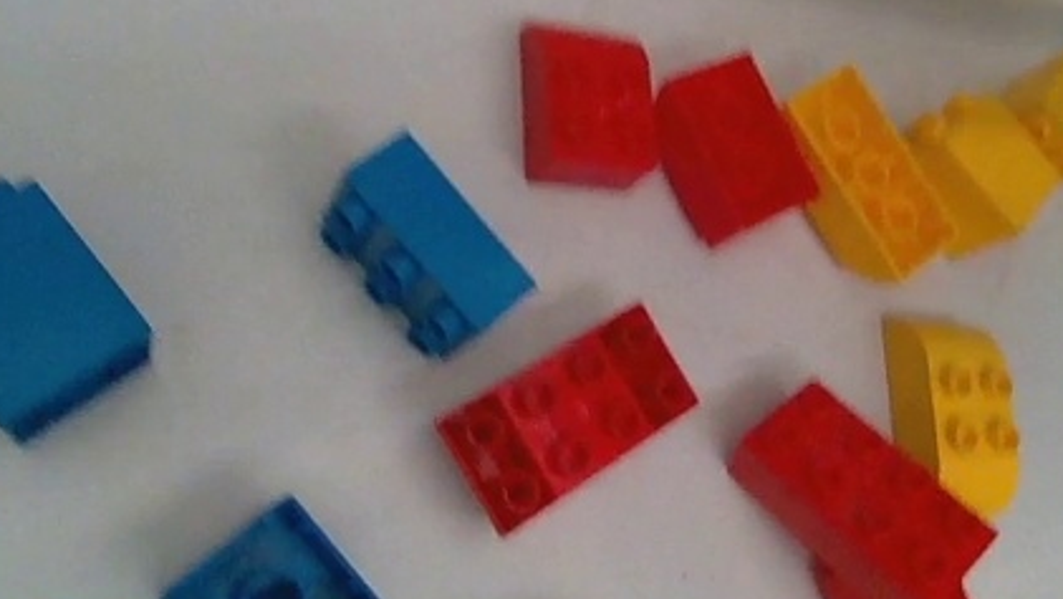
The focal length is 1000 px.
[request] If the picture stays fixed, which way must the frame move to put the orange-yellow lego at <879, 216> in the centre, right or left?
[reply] right
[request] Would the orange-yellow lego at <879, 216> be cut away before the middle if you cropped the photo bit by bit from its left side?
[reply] no
